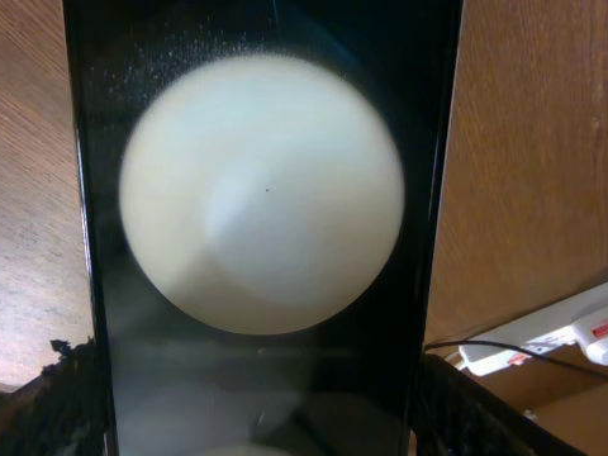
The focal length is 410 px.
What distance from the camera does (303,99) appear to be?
0.249 feet

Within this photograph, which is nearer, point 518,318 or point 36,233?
point 36,233

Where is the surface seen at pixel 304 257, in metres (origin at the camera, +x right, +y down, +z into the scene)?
(0.000, 0.006, 0.085)

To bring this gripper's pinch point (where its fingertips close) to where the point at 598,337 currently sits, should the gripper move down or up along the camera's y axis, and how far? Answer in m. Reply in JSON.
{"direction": "down", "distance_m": 0.066}

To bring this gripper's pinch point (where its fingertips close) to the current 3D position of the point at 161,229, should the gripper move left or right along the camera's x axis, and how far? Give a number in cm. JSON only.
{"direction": "left", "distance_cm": 1.8}

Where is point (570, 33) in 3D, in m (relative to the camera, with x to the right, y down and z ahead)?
(0.127, -0.093, 0.208)

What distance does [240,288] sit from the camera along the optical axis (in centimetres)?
8.5

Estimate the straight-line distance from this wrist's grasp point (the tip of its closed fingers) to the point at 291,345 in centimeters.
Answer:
1.1

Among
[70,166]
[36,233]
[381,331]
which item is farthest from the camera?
[36,233]

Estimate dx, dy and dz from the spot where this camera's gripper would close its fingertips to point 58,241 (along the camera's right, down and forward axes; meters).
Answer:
(-0.132, -0.026, 0.130)

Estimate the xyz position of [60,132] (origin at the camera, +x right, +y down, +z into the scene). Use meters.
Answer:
(-0.112, -0.044, 0.178)

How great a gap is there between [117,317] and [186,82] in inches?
1.96

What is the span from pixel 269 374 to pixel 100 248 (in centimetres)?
4.6

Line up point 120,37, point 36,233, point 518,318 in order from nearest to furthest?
1. point 120,37
2. point 36,233
3. point 518,318

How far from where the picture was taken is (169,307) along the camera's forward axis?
0.277 ft

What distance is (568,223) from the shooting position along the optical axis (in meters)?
0.333

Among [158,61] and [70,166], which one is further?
[70,166]

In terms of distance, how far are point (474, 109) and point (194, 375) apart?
0.668 feet

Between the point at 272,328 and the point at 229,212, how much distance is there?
2.8cm

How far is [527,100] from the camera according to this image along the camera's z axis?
9.15 inches

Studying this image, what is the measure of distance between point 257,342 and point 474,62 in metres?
0.182

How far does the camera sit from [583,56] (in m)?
0.220

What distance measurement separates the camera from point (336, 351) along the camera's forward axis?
92mm

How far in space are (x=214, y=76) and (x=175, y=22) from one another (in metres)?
0.011

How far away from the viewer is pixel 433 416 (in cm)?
8.8

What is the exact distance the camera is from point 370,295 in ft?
0.292

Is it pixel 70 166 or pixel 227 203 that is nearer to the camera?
pixel 227 203
